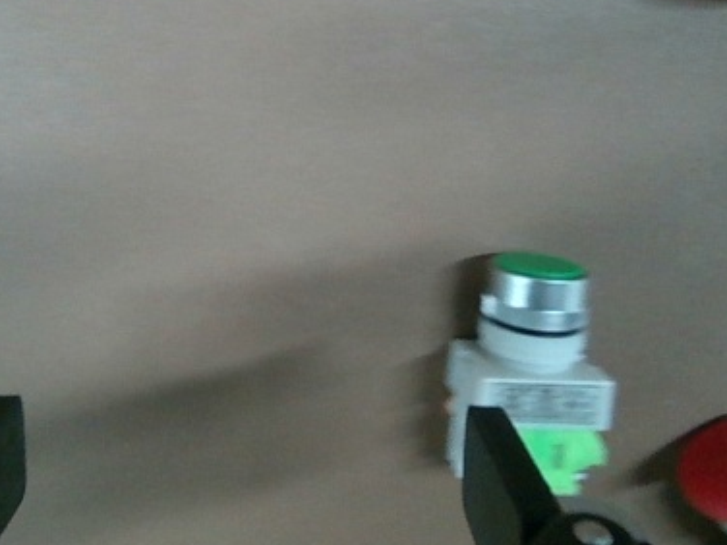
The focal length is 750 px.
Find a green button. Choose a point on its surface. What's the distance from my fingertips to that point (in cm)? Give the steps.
Where the fingertips would meet: at (245, 448), depth ≈ 16.4 cm
Green button: at (521, 263), depth ≈ 19.9 cm
Forward = object depth − fingertip depth = 19.9 − 16.4 = 3.5 cm
Right of the fingertips ≈ 7.1 cm
Down from the fingertips ≈ -3.6 cm
Straight-line distance = √(forward² + right² + down²) = √(3.5² + 7.1² + (-3.6)²) = 8.7 cm
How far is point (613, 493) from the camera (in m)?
0.23
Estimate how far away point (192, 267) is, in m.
0.21
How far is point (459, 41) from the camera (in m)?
0.21
